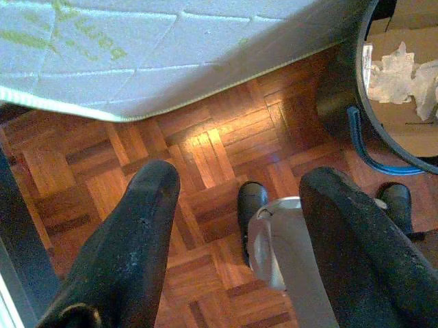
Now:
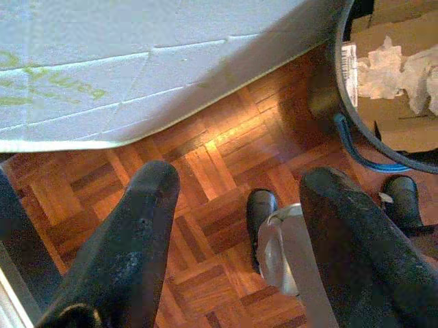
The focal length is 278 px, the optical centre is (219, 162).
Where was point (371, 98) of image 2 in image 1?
[380, 101]
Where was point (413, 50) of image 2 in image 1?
[426, 58]
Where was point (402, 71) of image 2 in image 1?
[412, 78]
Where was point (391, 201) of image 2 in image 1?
[385, 207]
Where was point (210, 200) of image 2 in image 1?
[207, 188]
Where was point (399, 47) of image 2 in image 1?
[412, 54]
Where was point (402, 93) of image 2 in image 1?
[410, 99]
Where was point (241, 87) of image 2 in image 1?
[252, 78]
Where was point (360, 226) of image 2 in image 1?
on the gripper
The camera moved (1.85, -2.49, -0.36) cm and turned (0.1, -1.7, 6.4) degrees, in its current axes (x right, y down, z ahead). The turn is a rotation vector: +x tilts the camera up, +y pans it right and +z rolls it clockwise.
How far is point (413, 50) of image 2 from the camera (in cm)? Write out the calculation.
In image 1: (426, 58)
Lens distortion: small
With the camera's turn undone = (426, 58) rotated by (-0.1, 1.7, -6.4) degrees = (426, 33)
Disparity in y = 33 - 50 = -17 px
Pixels from centre = 33 - 162 = -129 px
Depth = (focal length * move down - pixels from centre * move ahead) / disparity = (278 * (-2.49) - (-129) * (-0.36)) / (-17) = (-692.22 - 46.44) / (-17) = -738.66 / (-17) = 43.5 cm
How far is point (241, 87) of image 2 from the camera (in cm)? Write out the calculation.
In image 1: (252, 78)
Lens distortion: small
With the camera's turn undone = (252, 78) rotated by (-0.1, 1.7, -6.4) degrees = (251, 75)
Disparity in y = 75 - 87 = -12 px
Pixels from centre = 75 - 162 = -87 px
Depth = (focal length * move down - pixels from centre * move ahead) / disparity = (278 * (-2.49) - (-87) * (-0.36)) / (-12) = (-692.22 - 31.32) / (-12) = -723.54 / (-12) = 60.3 cm
